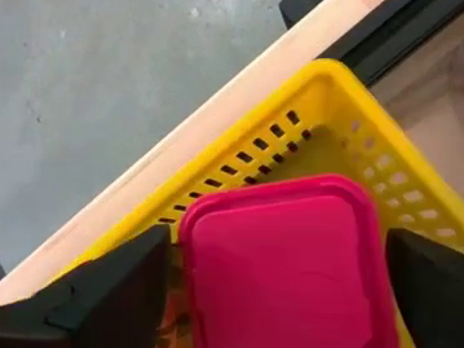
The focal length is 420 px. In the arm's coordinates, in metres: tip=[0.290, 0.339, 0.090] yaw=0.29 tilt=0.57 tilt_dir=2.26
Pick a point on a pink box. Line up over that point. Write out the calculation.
Pink box: at (287, 271)
Where the gripper would land: (280, 243)
Gap right in the picture: about 0.006 m
Gap up in the picture: about -0.006 m
Picture right, in the arm's axes = (cos(yaw), sin(yaw)) = (cos(0.29), sin(0.29)) = (0.958, 0.286)
Picture up, in the arm's axes = (-sin(yaw), cos(yaw)) = (-0.286, 0.958)
Move = gap right * picture right + gap up * picture up = 0.006 * (0.958, 0.286) + (-0.006) * (-0.286, 0.958) = (0.007, -0.004) m
Target = tip + move = (0.290, 0.339) + (0.007, -0.004) = (0.297, 0.335) m
Distance to move = sqrt(0.007^2 + (-0.004)^2) = 0.008 m
Already lined up (within 0.02 m)? 0.008 < 0.02, so yes
